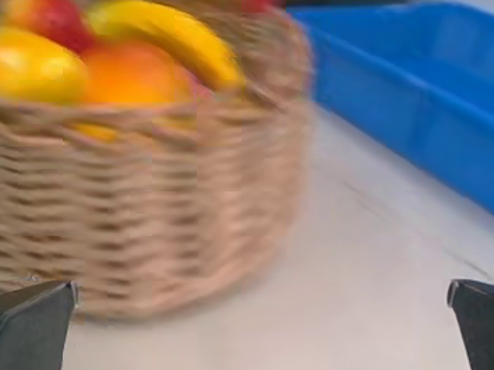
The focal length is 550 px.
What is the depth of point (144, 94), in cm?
24.7
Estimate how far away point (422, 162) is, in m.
0.407
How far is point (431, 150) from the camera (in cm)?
39.4
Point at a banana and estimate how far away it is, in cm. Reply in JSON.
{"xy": [116, 20], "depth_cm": 33.1}
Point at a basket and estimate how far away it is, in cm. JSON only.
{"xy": [159, 215], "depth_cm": 21.6}
